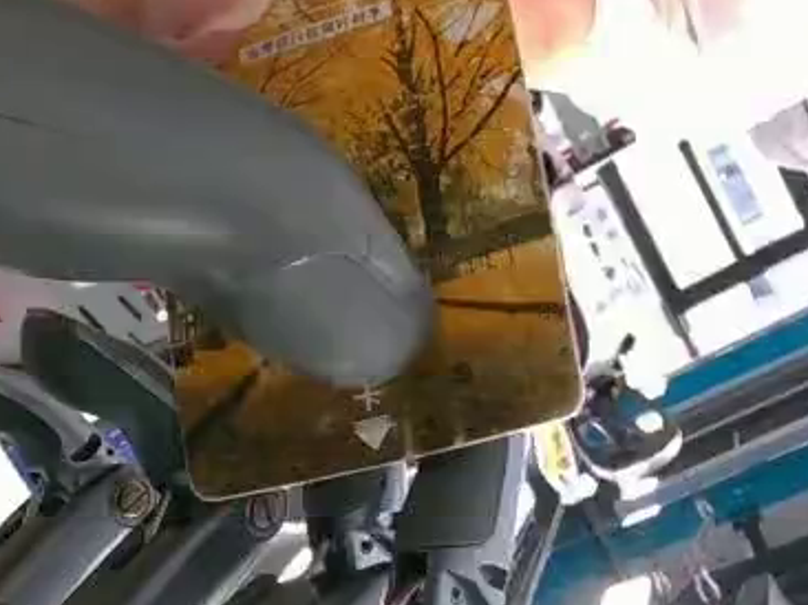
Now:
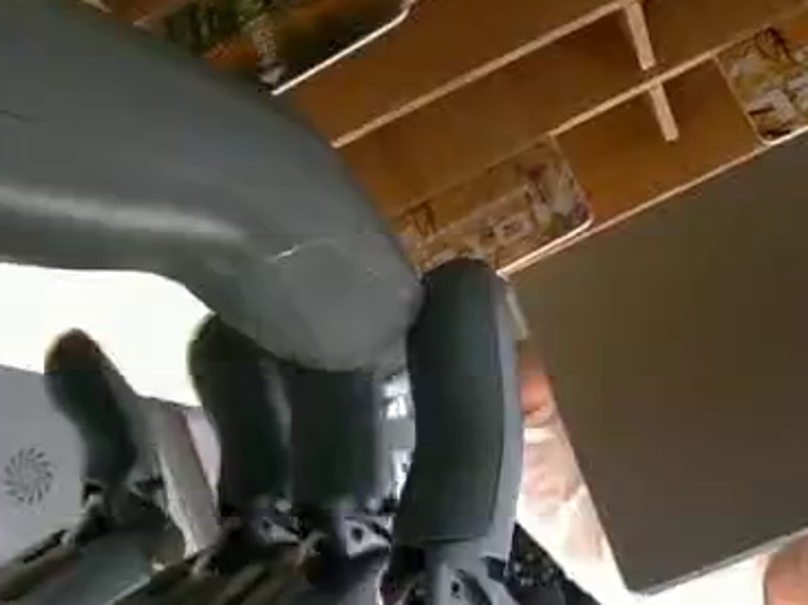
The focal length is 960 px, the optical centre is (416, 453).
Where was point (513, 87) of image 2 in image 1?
out of view
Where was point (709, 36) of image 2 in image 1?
out of view
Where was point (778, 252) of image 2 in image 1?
out of view
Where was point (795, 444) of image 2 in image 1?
out of view
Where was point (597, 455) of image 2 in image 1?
out of view
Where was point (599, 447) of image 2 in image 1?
out of view
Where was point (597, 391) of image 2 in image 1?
out of view
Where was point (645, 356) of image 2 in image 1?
out of view
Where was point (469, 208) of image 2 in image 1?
out of view
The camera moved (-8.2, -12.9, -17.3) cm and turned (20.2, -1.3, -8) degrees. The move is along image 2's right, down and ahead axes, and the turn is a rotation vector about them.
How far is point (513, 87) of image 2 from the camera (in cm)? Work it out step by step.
In image 1: out of view, so can't triangulate
Depth by eye: about 25.6 cm
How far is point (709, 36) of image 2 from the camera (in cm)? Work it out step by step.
In image 1: out of view, so can't triangulate
Depth by eye: about 24.3 cm
